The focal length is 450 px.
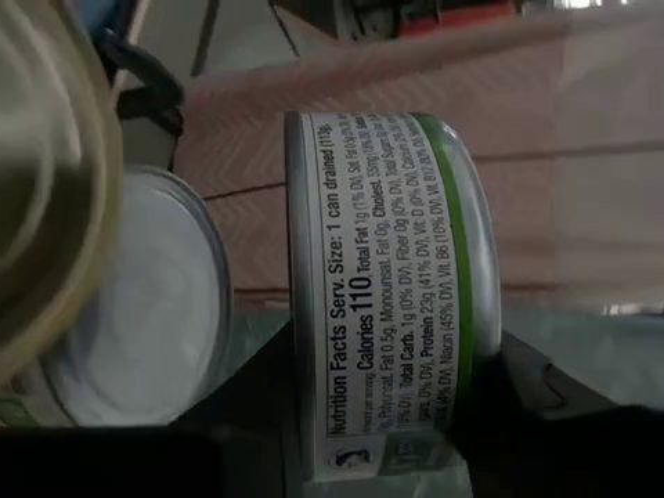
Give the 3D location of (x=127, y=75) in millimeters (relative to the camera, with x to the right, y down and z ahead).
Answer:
(-203, -172, 445)

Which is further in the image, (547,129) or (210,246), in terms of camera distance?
(547,129)

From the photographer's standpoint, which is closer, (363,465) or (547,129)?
(363,465)

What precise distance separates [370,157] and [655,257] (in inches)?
63.76

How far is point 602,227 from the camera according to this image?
1.386 meters

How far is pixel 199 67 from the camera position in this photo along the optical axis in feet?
6.618

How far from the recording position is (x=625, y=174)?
1326mm

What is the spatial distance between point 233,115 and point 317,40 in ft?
5.528

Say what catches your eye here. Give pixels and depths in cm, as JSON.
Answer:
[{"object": "can", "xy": [386, 289], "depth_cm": 7.5}]

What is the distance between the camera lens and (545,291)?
58.71 inches

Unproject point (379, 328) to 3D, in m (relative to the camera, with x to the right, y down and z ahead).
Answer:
(0.008, 0.013, 0.075)

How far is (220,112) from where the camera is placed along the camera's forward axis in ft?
5.496

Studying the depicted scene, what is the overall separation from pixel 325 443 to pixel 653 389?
1637mm

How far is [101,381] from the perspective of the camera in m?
0.128

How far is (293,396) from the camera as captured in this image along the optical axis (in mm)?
72

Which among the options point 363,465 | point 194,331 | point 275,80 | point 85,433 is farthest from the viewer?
point 275,80

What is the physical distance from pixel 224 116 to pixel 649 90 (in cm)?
134.7

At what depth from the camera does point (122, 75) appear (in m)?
0.432
